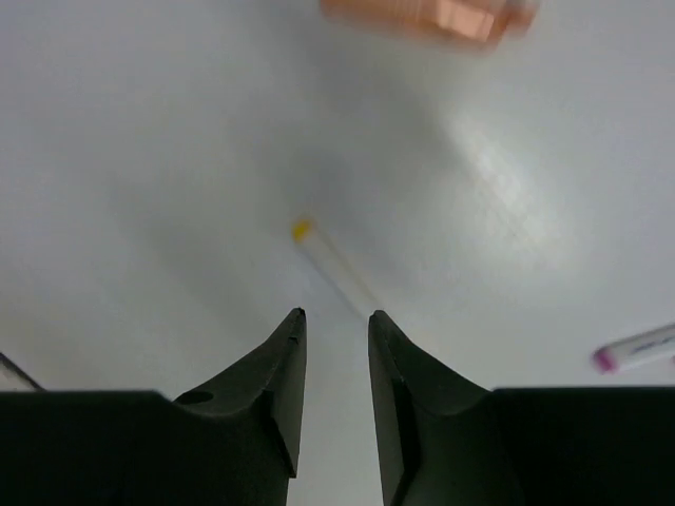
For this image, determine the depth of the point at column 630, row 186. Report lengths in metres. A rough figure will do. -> 0.20
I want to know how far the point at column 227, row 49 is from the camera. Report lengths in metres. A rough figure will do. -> 0.21
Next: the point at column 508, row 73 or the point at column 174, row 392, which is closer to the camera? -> point at column 508, row 73
